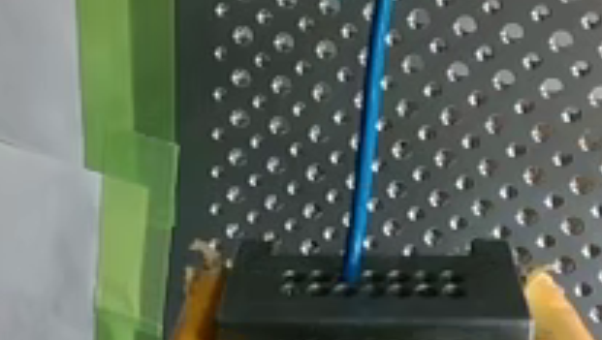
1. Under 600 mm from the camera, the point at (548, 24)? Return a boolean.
true
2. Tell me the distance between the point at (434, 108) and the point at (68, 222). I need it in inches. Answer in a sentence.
The point at (434, 108) and the point at (68, 222) are 8.4 in apart.
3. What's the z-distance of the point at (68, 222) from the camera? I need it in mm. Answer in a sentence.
The point at (68, 222) is at a depth of 478 mm.
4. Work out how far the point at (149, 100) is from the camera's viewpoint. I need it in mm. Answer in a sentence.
The depth of the point at (149, 100) is 430 mm.
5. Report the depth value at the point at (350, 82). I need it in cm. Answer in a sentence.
Seen from the camera, the point at (350, 82) lies at a depth of 39.2 cm.
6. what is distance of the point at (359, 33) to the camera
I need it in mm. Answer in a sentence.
Looking through the camera, the point at (359, 33) is about 382 mm away.
